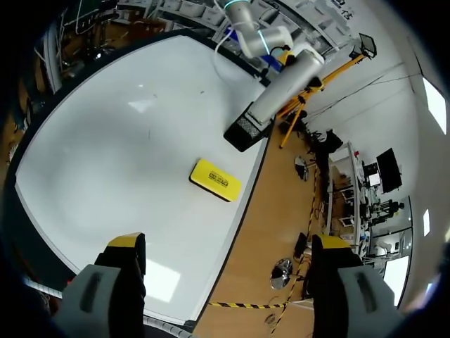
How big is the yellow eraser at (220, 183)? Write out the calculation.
Actual span: about 11.0 cm
Opposite edges: (194, 168), (238, 194)
Span in pixels = sqrt((238 - 194)^2 + (194 - 168)^2) = 51 px
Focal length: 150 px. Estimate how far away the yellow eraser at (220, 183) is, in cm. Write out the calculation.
Distance from the camera = focal length * actual span / span in pixels = 150 * 11.0 / 51 = 32.4 cm
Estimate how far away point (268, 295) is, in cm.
112.2
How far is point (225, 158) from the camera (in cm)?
36.4
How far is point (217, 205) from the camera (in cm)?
31.6
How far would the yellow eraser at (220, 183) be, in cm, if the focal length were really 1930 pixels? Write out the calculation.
Distance from the camera = focal length * actual span / span in pixels = 1930 * 11.0 / 51 = 416.3 cm
